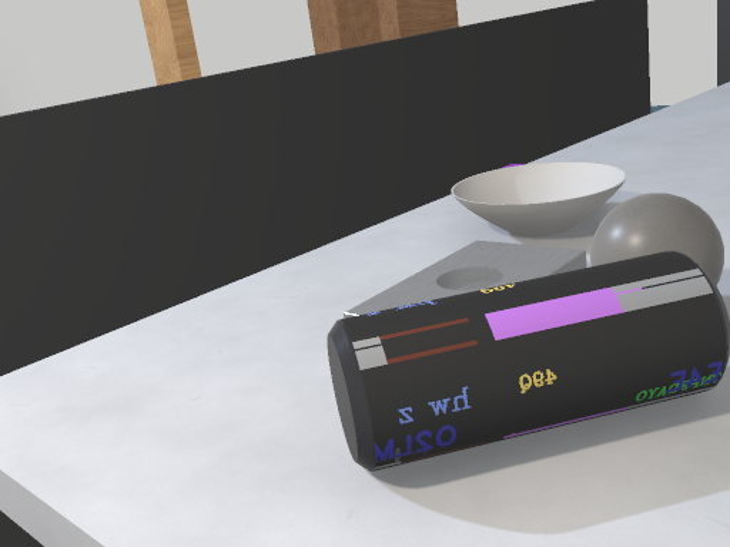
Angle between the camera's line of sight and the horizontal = 18 degrees
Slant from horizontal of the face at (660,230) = 49 degrees
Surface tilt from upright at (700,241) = 26 degrees
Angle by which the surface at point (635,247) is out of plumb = 26 degrees
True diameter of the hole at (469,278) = 1.4 inches
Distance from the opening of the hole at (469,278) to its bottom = 0.3 inches
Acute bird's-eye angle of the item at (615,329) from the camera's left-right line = 12 degrees
